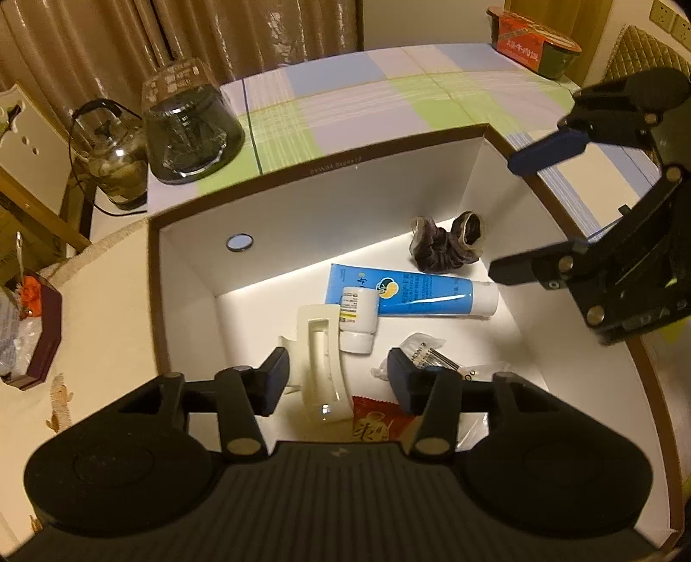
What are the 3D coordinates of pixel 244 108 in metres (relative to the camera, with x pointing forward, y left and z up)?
(0.396, 0.134, 0.235)

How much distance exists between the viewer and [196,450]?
0.178 ft

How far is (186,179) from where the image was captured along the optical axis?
1.073 feet

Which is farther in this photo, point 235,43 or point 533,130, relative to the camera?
point 235,43

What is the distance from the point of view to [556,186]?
1.038ft

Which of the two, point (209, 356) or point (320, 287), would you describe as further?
point (320, 287)

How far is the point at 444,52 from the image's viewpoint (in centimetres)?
46.9

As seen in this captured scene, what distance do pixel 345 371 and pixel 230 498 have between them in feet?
0.648

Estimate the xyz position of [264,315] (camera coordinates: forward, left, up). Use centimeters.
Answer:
(25.9, 6.2, -3.2)

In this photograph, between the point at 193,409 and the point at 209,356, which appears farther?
the point at 209,356

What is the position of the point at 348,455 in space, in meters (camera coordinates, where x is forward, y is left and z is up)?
(0.057, -0.002, -0.035)

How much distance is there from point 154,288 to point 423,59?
0.540m

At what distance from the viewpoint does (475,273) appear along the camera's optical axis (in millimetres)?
269

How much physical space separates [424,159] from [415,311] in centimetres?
11.4

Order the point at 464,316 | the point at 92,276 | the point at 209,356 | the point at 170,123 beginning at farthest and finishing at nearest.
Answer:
the point at 92,276 > the point at 170,123 > the point at 464,316 > the point at 209,356

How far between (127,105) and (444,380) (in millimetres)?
1499

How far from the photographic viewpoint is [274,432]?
215mm

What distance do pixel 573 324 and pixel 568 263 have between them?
0.107 m

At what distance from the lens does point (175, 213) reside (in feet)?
0.573

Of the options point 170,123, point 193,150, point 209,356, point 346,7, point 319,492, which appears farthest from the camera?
point 346,7

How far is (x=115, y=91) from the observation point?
2.997 ft

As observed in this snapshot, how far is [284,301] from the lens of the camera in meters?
0.264

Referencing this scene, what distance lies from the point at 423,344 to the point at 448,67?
1.565ft
